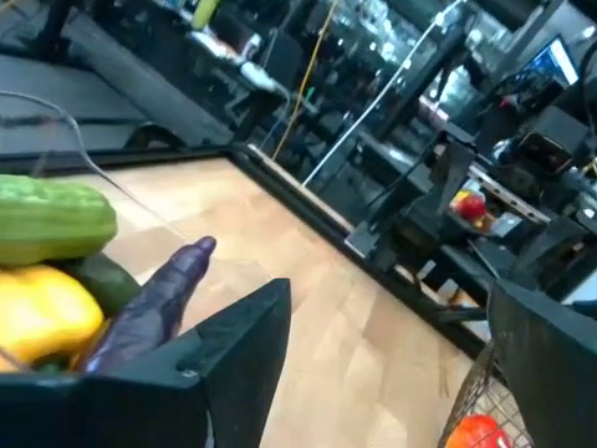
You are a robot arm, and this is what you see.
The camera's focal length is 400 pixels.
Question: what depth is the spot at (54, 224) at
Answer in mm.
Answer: Approximately 242 millimeters

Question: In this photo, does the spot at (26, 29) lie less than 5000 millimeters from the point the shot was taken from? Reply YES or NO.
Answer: YES

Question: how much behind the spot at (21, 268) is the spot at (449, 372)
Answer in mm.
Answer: Approximately 377 millimeters

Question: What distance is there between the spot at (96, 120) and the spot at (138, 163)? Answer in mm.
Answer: Approximately 2281 millimeters

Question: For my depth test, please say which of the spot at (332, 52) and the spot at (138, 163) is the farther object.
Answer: The spot at (332, 52)

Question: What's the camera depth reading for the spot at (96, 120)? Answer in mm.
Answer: Approximately 2558 millimeters

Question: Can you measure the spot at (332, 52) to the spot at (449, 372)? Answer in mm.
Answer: Approximately 3258 millimeters

